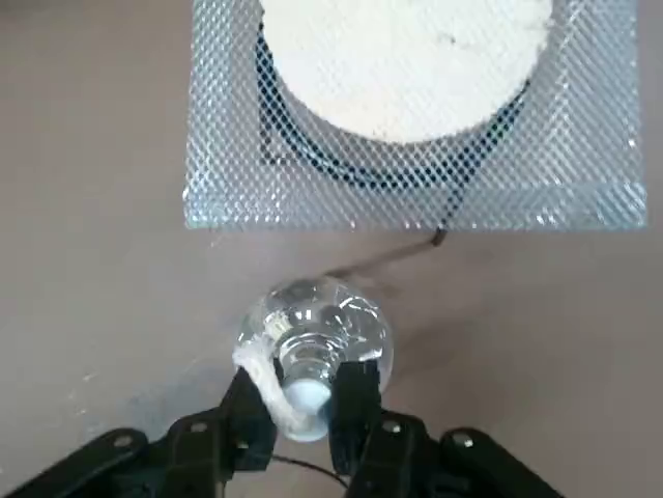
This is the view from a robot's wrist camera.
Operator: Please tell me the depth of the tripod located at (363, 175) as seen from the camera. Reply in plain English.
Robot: It's roughly 11.6 cm from the lens.
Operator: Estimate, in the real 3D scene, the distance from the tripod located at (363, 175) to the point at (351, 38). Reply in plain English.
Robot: Looks like 4.0 cm.
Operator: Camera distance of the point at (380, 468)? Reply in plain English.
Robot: 8.5 cm from the camera.
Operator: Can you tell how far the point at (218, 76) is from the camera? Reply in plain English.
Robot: Depth: 11.8 cm.
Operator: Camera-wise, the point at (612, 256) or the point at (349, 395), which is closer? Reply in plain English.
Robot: The point at (349, 395), it seems.
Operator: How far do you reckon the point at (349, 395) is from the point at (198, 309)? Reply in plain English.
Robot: Approximately 15.7 cm.
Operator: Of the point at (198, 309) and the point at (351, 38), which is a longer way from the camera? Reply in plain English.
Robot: The point at (198, 309) lies farther out.
